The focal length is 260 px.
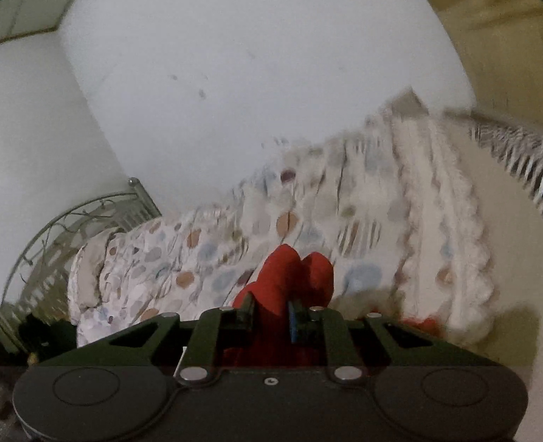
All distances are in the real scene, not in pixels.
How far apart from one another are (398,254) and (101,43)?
2341 millimetres

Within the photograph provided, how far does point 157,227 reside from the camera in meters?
0.91

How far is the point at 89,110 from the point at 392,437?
8.268ft

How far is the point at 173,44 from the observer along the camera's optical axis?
4.251 ft

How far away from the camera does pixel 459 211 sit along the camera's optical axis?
12.42 inches

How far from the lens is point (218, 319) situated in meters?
0.09

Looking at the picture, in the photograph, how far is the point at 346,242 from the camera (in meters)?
0.43

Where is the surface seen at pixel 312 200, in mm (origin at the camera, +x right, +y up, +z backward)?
(86, 43, -551)

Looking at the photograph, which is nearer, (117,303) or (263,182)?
(263,182)

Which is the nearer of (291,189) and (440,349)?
(440,349)

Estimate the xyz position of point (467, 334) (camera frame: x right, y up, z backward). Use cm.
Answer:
(18.4, -10.3, -17.9)

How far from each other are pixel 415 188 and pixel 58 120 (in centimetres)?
229.8

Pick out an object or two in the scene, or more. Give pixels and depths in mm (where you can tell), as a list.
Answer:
- red garment [293,273]
- white wall [233,79]: 1325 mm
- spotted white bedspread [233,245]: 639 mm

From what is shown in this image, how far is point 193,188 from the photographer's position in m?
1.80

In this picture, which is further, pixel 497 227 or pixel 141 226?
pixel 141 226

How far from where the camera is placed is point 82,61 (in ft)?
4.92

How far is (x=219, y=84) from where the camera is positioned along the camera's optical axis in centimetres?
136.3

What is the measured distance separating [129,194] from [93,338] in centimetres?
137.8
